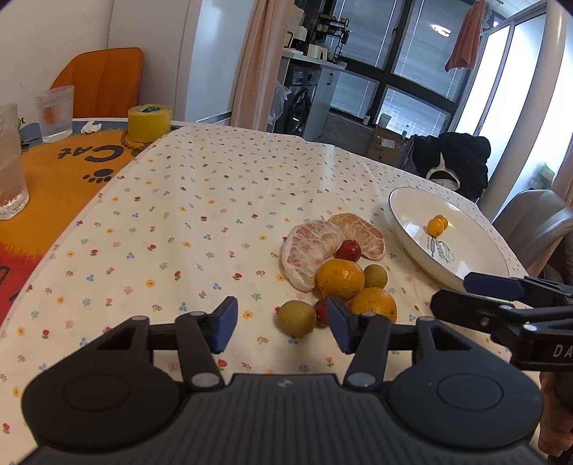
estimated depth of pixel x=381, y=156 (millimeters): 2355
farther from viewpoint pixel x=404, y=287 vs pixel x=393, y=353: pixel x=404, y=287
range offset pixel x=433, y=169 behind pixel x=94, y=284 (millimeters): 926
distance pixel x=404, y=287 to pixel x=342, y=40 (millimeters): 2793
